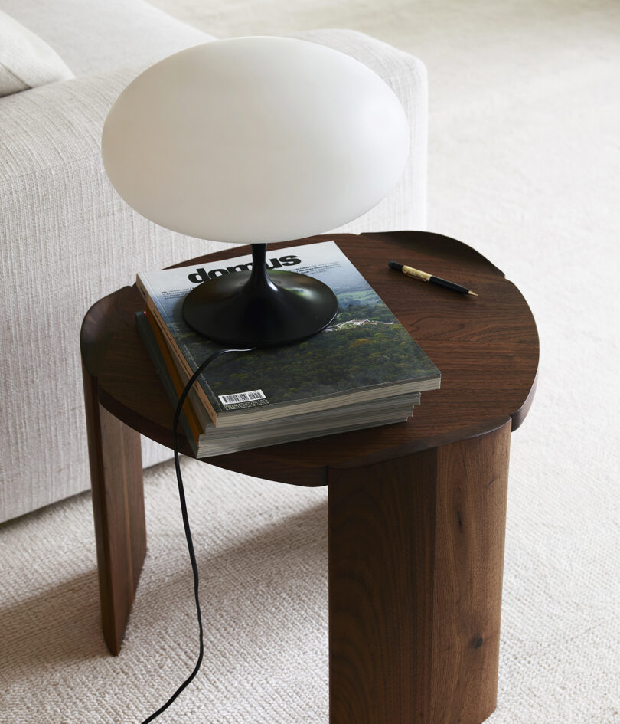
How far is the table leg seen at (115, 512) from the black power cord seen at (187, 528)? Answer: Approximately 0.28 m.
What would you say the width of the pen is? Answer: I'd put it at 0.01 m.
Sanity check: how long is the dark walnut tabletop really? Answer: About 0.51 m.
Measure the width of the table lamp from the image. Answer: I'd put it at 0.31 m.
